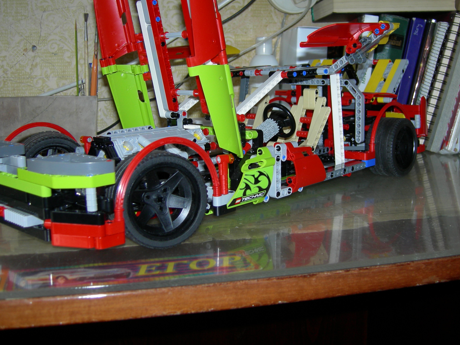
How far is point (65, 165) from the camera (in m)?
0.42
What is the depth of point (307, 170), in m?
0.55
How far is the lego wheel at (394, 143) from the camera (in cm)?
68.0
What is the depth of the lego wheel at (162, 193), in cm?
43.4
